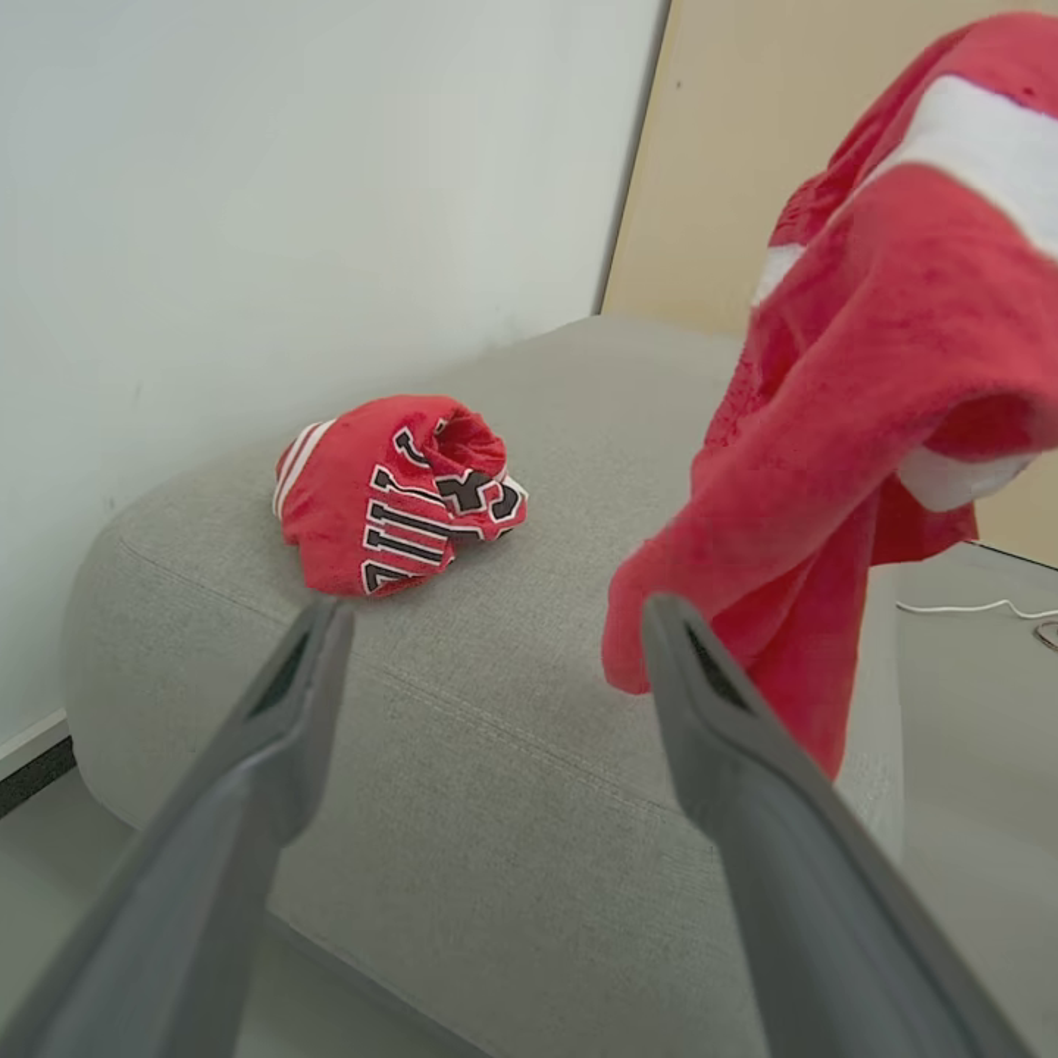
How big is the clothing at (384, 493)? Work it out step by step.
Actual size ~ 14.8 cm
Edges: (284, 538), (503, 442)
Apparent size = sqrt((503 - 284)**2 + (538 - 442)**2) = 239 px
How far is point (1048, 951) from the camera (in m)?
0.696
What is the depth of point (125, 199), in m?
0.547
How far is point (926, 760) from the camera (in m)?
0.921
